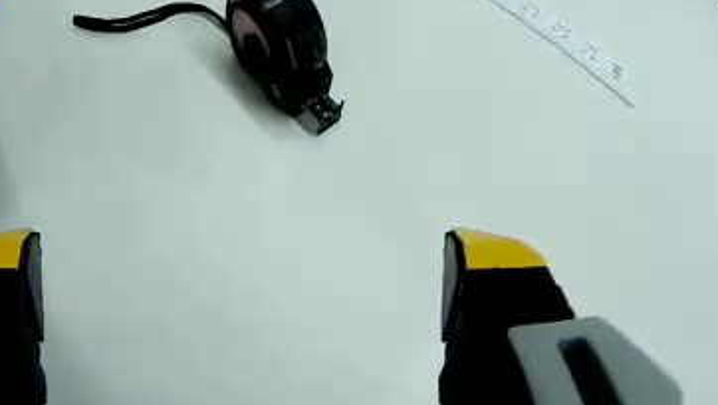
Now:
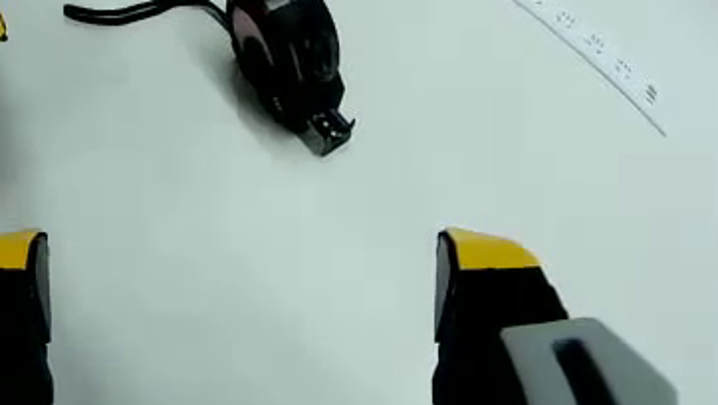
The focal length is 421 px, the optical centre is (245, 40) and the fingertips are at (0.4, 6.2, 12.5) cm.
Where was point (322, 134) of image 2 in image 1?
[316, 116]
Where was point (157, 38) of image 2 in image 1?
[160, 43]
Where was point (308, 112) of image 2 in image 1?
[302, 97]
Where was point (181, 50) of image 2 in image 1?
[183, 52]
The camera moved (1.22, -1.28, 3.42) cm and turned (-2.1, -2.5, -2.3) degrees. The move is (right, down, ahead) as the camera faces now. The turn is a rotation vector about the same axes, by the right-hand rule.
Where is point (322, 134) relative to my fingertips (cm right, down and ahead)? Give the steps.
Same point in image 1: (316, 116)
Lens distortion: small
With the camera's turn undone = (316, 116) rotated by (2.1, 2.5, 2.3) degrees = (332, 104)
Disparity in y = 104 - 134 = -30 px
Pixels from centre = 104 - 40 = 64 px
Depth = (focal length × move down - pixels from centre × move ahead) / disparity = (421 × (-1.28) - 64 × 3.42) / (-30) = (-538.88 - 218.88) / (-30) = -757.76 / (-30) = 25.3 cm
Right of the camera ≈ 4.8 cm
Down from the camera ≈ 5.8 cm
From the fingertips = (right, down, depth) - fingertips = (4.8, 5.8, 25.3) - (0.4, 6.2, 12.5) = (4.4, -0.4, 12.8) cm
Between the fingers? no
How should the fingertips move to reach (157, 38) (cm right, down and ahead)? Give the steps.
Same point in image 1: (160, 43)
Lens distortion: small
With the camera's turn undone = (160, 43) rotated by (2.1, 2.5, 2.3) degrees = (179, 25)
Disparity in x = 179 - 157 = 22 px
Pixels from centre = 179 - 245 = -66 px
Depth = (focal length × move right - pixels from centre × move ahead) / disparity = (421 × 1.22 - (-66) × 3.42) / 22 = (513.62 - (-225.72)) / 22 = 739.34 / 22 = 33.6 cm
Right of the camera = (x - centre x) × depth / focal length = (157 - 245) × 33.6 / 421 = -7.0 cm
Down from the camera = (y - centre y) × depth / focal length = (38 - 40) × 33.6 / 421 = -0.2 cm
From the fingertips = (right, down, depth) - fingertips = (-7.0, -0.2, 33.6) - (0.4, 6.2, 12.5) = (-7.4, -6.4, 21.1) cm
Between the fingers? no
